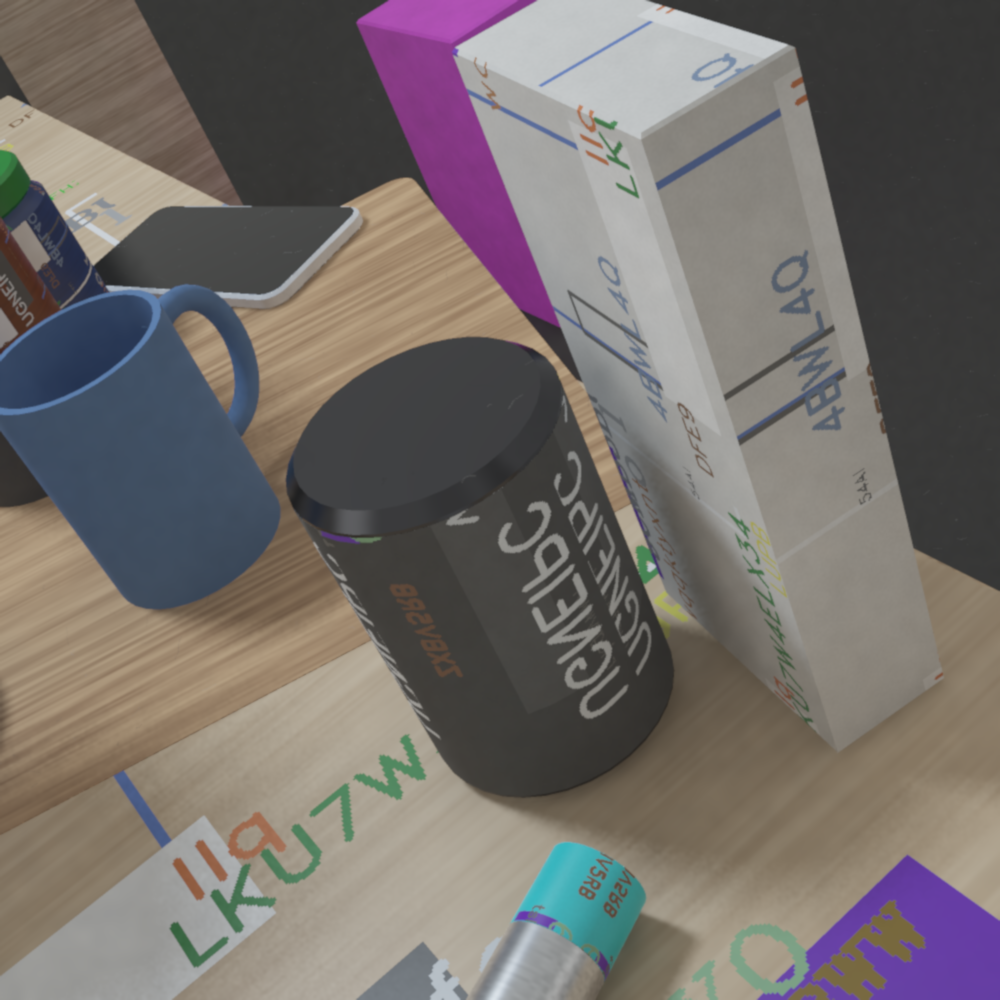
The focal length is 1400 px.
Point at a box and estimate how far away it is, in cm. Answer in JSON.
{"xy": [715, 336], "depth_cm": 28.4}
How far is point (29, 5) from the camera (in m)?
2.14
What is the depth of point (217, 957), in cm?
38.6
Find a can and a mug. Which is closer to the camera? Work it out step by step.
Can: at (486, 563), depth ~ 33.0 cm
Mug: at (142, 441), depth ~ 47.4 cm
Comparison: 33.0 < 47.4
Closer to the camera: can
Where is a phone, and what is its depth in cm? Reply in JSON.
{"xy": [229, 251], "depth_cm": 71.3}
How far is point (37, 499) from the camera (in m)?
0.61
